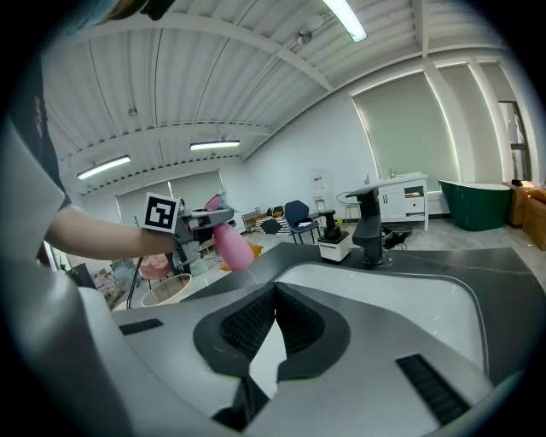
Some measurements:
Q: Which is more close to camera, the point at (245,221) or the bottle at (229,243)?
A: bottle at (229,243)
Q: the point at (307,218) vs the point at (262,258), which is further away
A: point at (307,218)
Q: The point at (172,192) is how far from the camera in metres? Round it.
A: 3.4
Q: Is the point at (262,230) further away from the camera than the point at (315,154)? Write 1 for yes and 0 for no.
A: 1
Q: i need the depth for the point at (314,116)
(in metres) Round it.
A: 2.4
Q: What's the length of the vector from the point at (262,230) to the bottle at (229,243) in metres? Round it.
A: 3.9
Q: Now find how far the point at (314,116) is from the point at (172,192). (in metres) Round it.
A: 4.6
